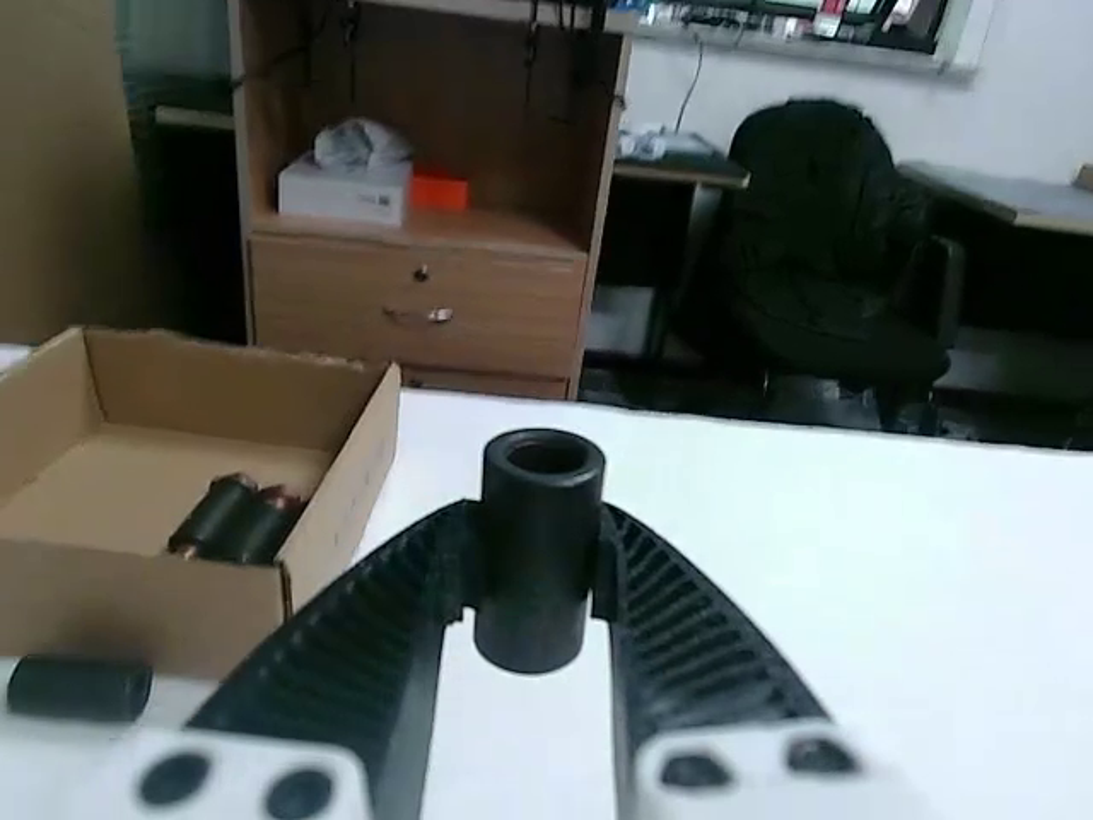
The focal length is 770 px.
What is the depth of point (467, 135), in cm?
138.5
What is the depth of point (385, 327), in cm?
123.5
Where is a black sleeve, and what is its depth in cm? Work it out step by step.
Pixel: (542, 511)
Opposite edges: (528, 674), (547, 429)
Size in pixels = sqrt((547 - 528)**2 + (674 - 429)**2) = 246 px
Physical size ~ 4.2 cm
Distance = focal length * physical size / size in pixels = 770 * 4.2 / 246 = 13.1 cm
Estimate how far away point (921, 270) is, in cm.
166.5
